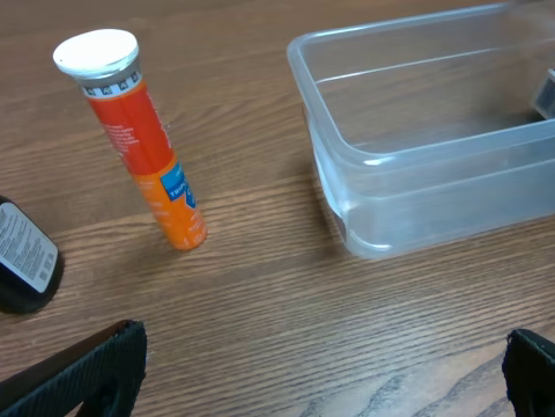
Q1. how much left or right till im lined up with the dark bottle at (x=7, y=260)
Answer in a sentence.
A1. I'd say 173 millimetres to the left.

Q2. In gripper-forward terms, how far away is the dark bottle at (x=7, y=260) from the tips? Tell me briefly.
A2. Close to 99 millimetres.

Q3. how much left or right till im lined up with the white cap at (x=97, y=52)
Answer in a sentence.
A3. That's 97 millimetres to the left.

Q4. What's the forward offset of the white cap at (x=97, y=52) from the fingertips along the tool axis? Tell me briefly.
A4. Around 102 millimetres forward.

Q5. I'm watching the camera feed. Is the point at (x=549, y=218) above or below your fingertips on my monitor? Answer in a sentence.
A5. In the picture, the point at (x=549, y=218) is above the fingertips.

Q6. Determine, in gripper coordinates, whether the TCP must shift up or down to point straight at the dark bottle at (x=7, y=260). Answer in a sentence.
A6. It's down in the gripper's frame.

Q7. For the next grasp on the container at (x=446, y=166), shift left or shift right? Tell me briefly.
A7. Right!

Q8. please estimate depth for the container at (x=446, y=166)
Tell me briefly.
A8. Approximately 189 millimetres.

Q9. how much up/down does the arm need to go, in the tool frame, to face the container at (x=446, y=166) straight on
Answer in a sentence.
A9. Nudge it 9 millimetres up.

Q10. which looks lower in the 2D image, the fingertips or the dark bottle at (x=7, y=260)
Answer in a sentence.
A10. The fingertips are lower in the 2D image.

